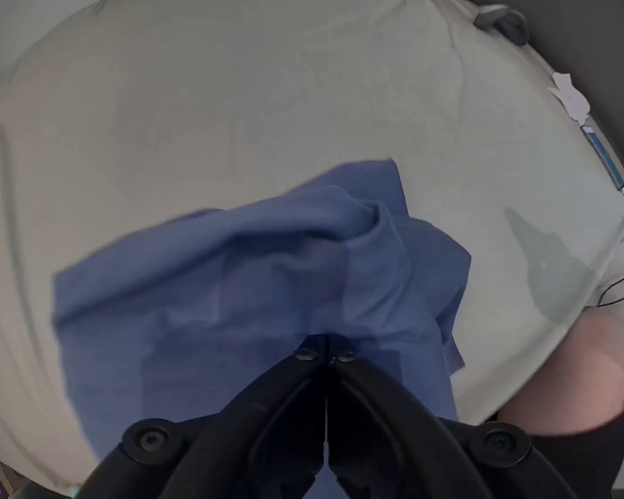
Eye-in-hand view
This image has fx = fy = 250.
closer to camera (the surface at x=403, y=89 vs the surface at x=203, y=385) - the surface at x=203, y=385
depth to the surface at x=410, y=334 - 0.11 metres
the surface at x=259, y=56 depth estimate - 0.23 metres
the surface at x=289, y=376 camera distance - 0.08 metres
distant one of the surface at x=485, y=133, the surface at x=497, y=38 - the surface at x=497, y=38
